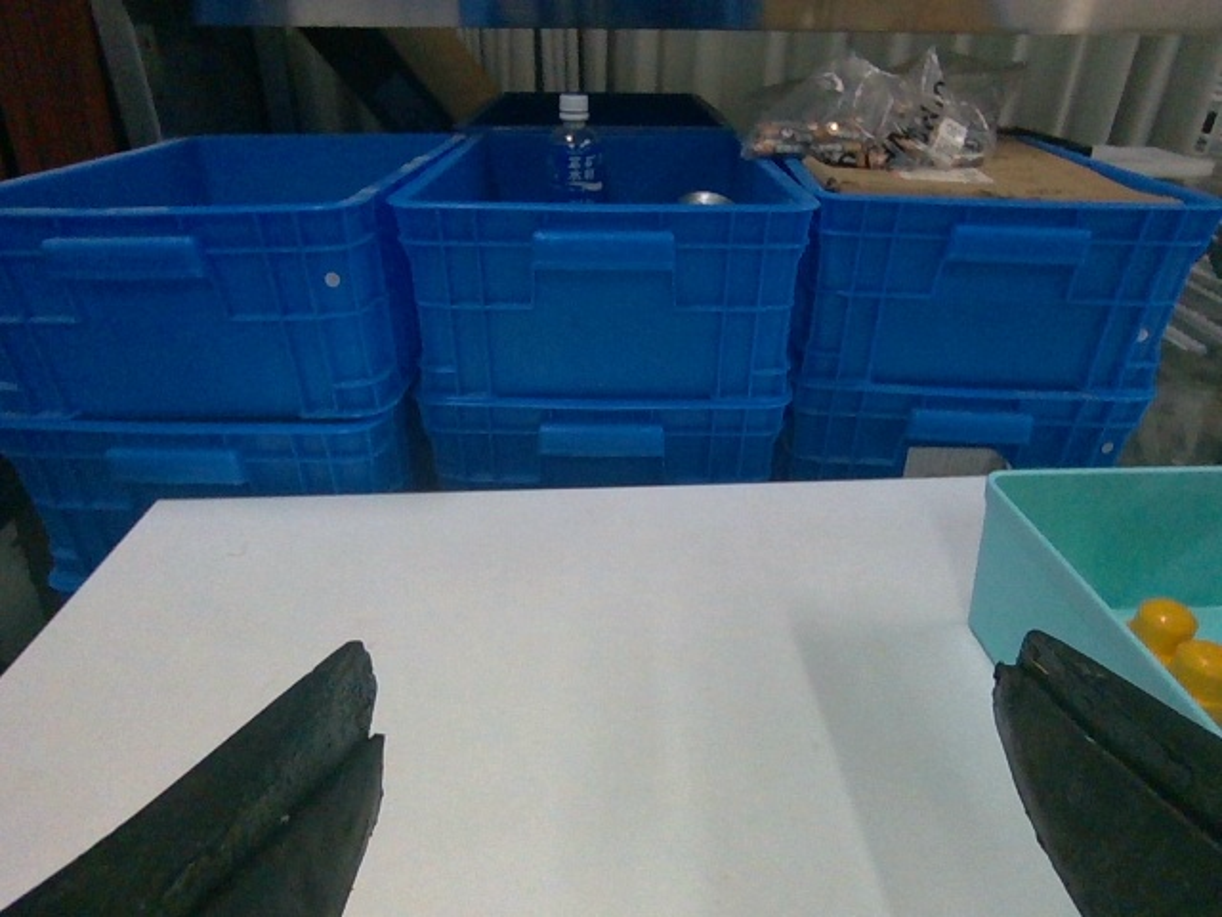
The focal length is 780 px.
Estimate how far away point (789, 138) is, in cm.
76.4
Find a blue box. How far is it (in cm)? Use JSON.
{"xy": [642, 295], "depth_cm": 58.7}
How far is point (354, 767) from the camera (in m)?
0.094
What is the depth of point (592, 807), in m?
0.364
